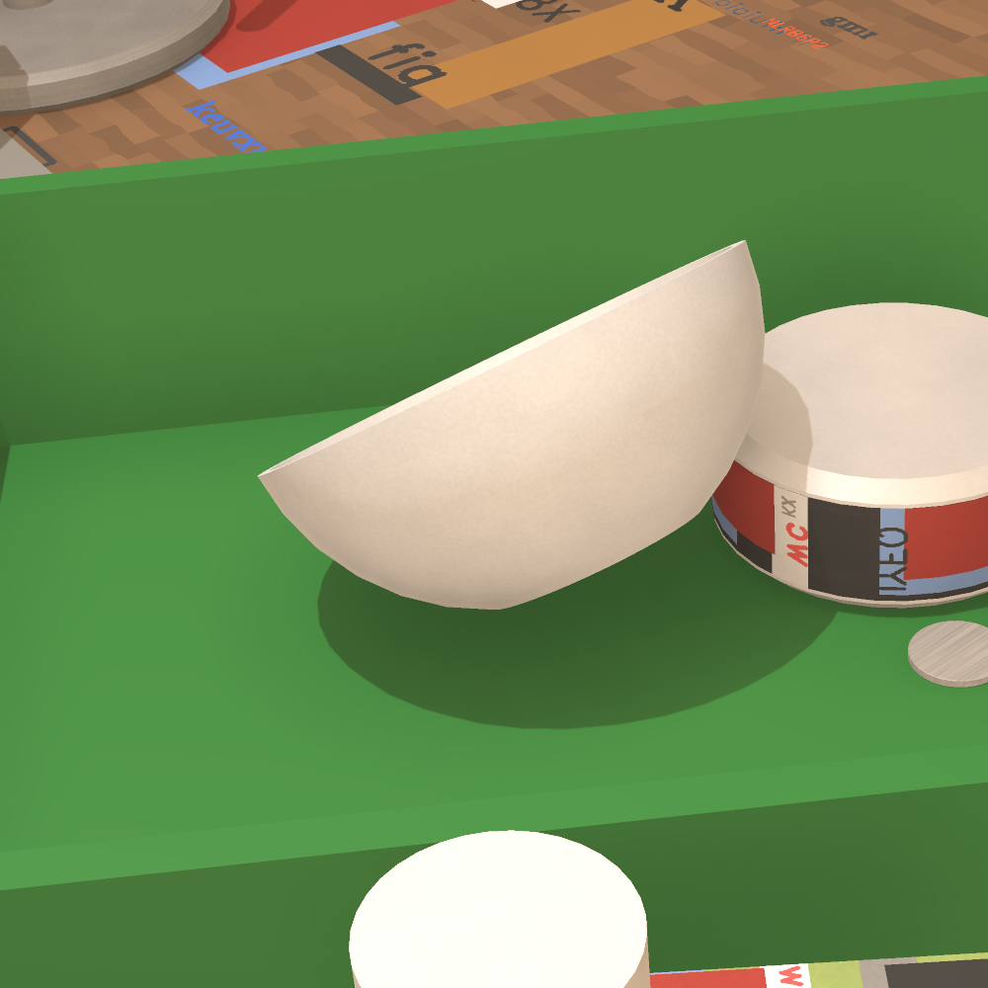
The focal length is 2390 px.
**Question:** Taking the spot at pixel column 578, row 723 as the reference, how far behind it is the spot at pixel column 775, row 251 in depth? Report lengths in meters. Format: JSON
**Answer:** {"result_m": 0.097}

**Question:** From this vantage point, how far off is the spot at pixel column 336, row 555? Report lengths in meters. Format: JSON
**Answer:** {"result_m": 0.510}

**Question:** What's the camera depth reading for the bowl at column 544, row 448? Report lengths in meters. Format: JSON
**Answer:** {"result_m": 0.472}

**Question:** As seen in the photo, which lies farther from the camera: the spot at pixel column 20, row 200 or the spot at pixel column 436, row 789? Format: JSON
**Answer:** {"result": "spot at pixel column 20, row 200"}

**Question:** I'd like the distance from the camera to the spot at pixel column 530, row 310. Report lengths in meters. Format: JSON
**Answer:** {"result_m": 0.616}

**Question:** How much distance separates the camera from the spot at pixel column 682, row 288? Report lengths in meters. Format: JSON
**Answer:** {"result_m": 0.481}

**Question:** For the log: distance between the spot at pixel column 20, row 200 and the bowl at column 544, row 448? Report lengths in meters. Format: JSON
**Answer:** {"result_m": 0.183}

